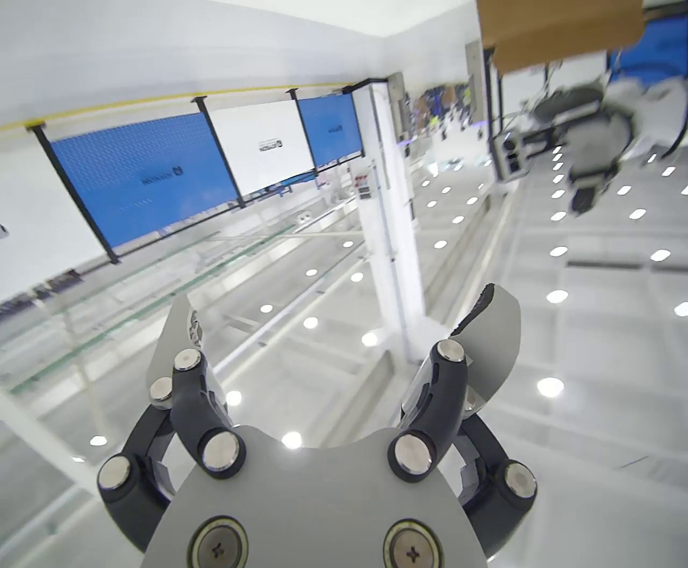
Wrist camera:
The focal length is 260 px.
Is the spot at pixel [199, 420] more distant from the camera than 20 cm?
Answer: no
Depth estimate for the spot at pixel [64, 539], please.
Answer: 197.5 cm
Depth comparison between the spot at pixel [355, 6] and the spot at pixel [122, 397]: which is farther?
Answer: the spot at pixel [122, 397]
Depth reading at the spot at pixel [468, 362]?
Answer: 8.1 cm
